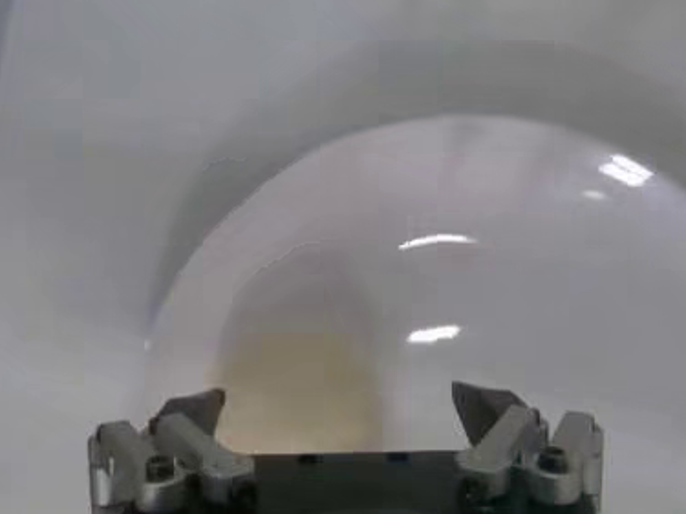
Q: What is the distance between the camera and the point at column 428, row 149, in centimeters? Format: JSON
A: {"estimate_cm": 28.6}
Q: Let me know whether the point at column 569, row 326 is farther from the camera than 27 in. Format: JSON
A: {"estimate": false}
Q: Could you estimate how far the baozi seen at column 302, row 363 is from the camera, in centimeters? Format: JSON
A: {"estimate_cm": 29.9}
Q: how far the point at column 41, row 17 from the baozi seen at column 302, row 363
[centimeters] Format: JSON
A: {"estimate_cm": 22.2}
